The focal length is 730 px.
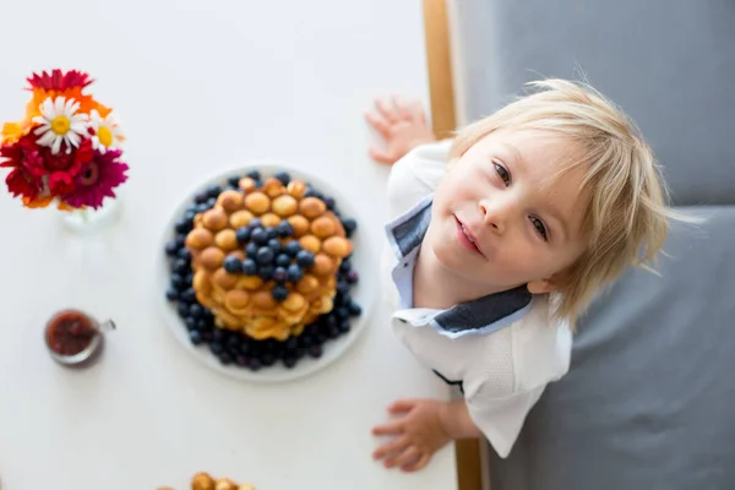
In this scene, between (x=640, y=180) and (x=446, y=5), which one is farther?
(x=446, y=5)

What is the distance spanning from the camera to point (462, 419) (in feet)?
3.26

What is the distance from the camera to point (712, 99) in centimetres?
115

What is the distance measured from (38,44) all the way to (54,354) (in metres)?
0.45

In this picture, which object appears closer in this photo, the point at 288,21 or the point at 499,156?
the point at 499,156

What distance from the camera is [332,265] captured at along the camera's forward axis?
909mm

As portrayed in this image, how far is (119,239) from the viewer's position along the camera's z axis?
1.02 metres

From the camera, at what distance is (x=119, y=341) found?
0.99 meters

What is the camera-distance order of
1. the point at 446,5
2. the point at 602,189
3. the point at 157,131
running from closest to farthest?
the point at 602,189 < the point at 157,131 < the point at 446,5

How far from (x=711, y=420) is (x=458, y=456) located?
0.49m

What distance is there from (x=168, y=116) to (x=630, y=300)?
73 cm

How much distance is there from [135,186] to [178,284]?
17cm

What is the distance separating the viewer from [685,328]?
1056mm

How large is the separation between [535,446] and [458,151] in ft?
1.44

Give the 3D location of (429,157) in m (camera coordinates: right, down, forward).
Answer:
(0.08, -0.12, 1.00)

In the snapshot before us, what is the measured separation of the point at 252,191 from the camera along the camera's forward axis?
3.05ft

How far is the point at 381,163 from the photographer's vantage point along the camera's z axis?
1067mm

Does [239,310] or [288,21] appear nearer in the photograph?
[239,310]

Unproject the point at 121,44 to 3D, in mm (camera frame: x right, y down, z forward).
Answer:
(-362, -295, 1076)

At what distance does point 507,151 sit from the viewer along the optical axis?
760 millimetres

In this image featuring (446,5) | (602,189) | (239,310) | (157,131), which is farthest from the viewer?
(446,5)

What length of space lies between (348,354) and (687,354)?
1.60 ft

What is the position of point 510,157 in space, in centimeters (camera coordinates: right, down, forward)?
(15, -9, 76)
